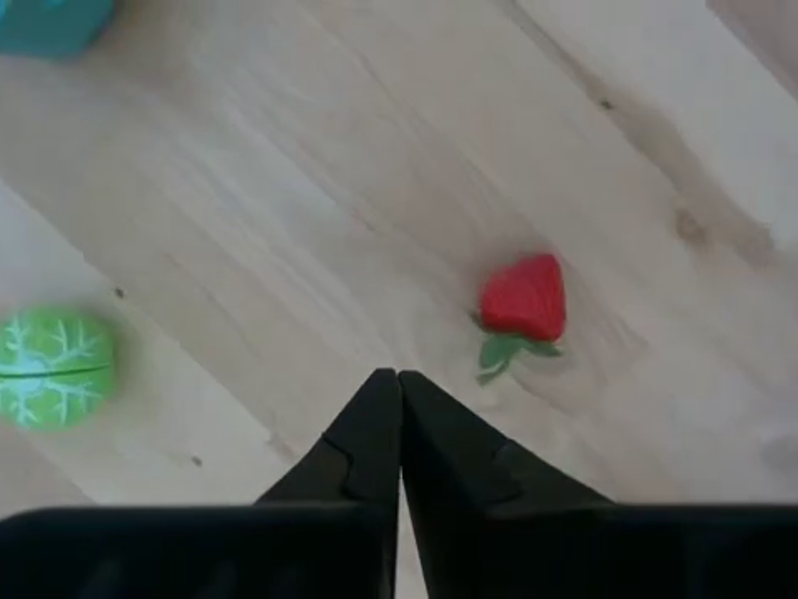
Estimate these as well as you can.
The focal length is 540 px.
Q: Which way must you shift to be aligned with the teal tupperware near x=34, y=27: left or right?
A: left
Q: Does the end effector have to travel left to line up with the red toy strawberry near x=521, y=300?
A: no
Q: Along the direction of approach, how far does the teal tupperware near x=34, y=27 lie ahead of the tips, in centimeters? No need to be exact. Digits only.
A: 9
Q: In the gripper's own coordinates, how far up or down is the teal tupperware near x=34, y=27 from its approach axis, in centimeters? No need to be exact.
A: up 8
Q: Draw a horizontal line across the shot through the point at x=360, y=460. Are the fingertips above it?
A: yes
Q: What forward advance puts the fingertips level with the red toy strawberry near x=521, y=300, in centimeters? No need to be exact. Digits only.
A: 8
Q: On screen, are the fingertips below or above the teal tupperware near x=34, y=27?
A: below
